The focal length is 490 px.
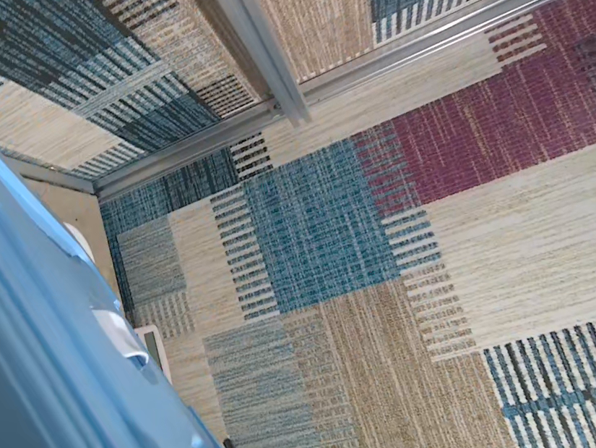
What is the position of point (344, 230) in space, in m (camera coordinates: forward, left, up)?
(0.786, -0.063, -0.009)

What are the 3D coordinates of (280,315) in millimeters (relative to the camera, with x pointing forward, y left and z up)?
(795, 35, -138)

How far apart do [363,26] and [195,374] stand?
568 millimetres

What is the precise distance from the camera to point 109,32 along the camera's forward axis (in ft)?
1.627

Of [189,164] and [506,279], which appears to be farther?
[189,164]

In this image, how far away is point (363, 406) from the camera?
0.760 m

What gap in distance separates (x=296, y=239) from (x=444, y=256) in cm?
21.6

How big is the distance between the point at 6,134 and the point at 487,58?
0.685 m

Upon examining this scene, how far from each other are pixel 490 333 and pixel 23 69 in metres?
0.681

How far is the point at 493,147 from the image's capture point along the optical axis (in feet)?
2.495

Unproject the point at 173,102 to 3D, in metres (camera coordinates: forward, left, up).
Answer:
(0.690, 0.185, 0.166)

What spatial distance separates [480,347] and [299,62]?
0.452 meters

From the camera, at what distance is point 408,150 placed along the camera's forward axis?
0.779 m

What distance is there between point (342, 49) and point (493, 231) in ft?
1.052

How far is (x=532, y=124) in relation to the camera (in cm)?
75.5

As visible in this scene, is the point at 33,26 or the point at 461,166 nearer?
the point at 33,26

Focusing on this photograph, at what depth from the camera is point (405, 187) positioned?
775mm

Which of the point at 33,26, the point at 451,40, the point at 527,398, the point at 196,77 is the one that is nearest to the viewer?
the point at 33,26

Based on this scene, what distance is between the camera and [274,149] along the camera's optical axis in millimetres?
818

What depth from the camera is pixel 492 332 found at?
0.738 meters

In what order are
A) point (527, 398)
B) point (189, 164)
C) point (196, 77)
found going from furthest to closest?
point (189, 164) > point (527, 398) > point (196, 77)

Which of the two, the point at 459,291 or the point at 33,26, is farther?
the point at 459,291

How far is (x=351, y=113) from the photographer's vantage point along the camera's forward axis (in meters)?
0.799
